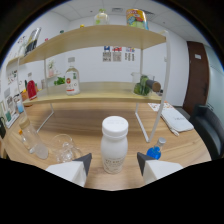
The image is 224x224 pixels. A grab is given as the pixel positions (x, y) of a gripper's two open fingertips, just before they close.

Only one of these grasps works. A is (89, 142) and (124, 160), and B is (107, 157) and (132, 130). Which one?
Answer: B

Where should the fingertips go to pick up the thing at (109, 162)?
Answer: [[95, 137], [133, 140]]

